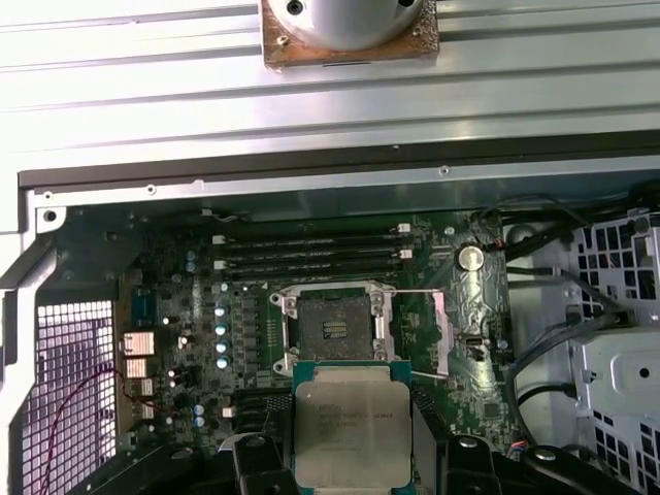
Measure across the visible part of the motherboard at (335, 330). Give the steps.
Physical span ≈ 30.6 cm
Endpoints: (120, 331), (509, 330)
Apparent span = √((509 - 120)² + (331 - 330)²) = 389 px
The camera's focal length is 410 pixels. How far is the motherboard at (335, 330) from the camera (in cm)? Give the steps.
Depth = focal length · physical span / apparent span = 410 · 30.6 / 389 = 32.3 cm
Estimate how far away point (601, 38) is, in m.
0.364
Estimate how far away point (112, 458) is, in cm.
28.8
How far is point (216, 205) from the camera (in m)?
0.282
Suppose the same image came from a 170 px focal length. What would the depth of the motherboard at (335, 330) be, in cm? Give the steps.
Depth = focal length · physical span / apparent span = 170 · 30.6 / 389 = 13.4 cm
